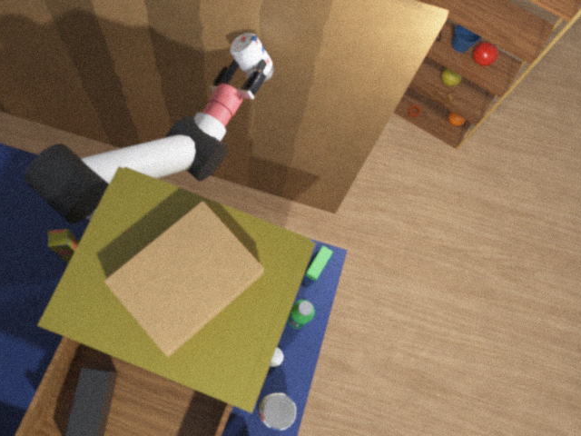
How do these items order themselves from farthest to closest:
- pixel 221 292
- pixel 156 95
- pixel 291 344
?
pixel 156 95 → pixel 291 344 → pixel 221 292

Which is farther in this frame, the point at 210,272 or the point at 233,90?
the point at 233,90

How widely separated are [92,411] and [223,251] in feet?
1.032

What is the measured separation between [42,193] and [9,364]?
21.50 inches

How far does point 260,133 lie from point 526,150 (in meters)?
1.260

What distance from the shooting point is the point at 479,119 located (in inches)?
89.19

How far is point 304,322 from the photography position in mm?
1331

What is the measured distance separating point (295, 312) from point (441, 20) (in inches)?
26.61

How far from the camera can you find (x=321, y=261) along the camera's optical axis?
1454 mm

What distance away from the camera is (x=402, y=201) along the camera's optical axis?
2.382 metres

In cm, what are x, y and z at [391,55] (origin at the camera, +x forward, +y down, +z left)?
(130.5, -35.5, -22.1)

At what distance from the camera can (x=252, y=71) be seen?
1355 millimetres

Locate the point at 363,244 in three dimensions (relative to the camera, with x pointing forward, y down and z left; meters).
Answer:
(2.312, 0.104, -0.283)

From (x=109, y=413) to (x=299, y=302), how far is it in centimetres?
52.0

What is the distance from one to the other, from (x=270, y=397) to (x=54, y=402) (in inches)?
18.49

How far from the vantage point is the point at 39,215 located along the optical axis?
1447mm

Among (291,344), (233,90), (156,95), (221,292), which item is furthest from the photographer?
(156,95)

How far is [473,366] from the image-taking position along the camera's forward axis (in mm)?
2215

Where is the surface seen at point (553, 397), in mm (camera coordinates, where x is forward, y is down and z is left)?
(2211, 658, -963)

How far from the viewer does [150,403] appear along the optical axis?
36.96 inches

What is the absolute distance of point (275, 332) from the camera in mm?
859

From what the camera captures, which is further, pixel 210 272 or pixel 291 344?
pixel 291 344

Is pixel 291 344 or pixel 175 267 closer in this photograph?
pixel 175 267
